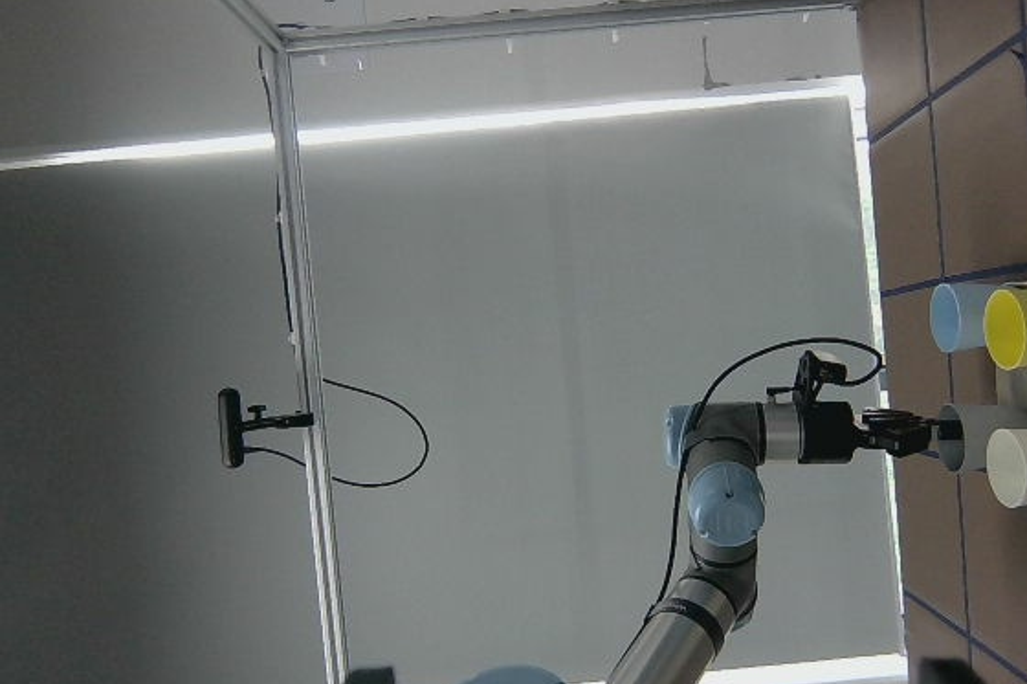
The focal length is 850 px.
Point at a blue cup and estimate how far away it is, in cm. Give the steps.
Pixel: (956, 303)
Edges: (963, 283), (963, 349)
Apparent size = 349 - 283 = 66 px
Physical size ≈ 7.1 cm
Distance from the camera = focal length * physical size / apparent size = 850 * 7.1 / 66 = 91.4 cm
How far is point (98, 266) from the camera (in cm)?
209.5
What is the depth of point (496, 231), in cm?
181.9
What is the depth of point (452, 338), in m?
1.820
